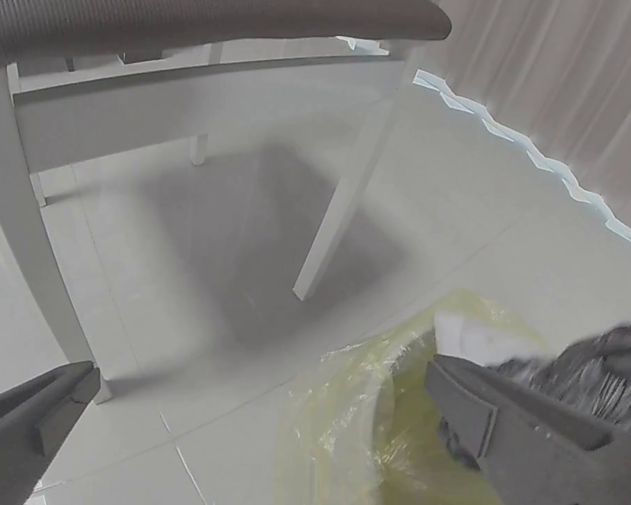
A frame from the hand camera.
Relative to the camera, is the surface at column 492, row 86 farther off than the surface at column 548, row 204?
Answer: Yes.
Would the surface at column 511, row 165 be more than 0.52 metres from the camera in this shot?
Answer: Yes.
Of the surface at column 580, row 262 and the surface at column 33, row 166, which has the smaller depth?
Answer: surface at column 33, row 166
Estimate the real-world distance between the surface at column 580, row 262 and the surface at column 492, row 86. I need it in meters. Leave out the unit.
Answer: 0.834
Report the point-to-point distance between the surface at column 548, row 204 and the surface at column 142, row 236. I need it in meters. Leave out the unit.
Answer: 1.173
